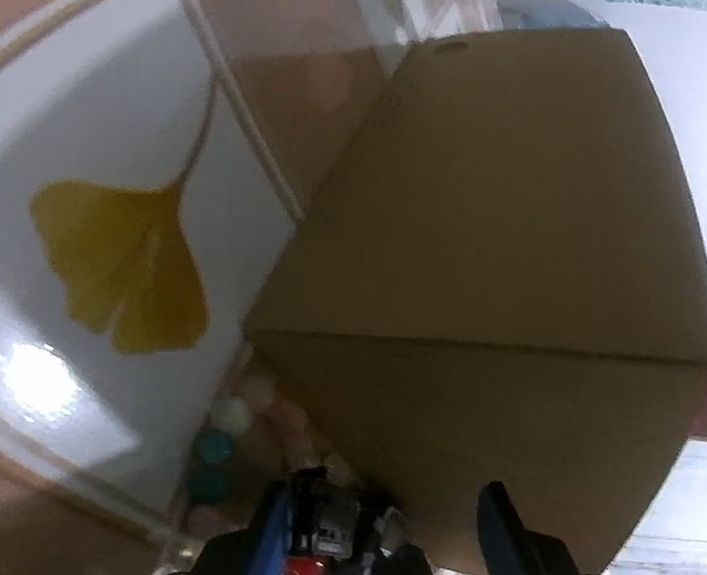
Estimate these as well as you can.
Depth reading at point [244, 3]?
I'd say 9.5 cm.

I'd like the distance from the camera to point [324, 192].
13.7 cm, roughly.

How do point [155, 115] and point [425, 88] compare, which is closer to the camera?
Point [155, 115] is closer to the camera.

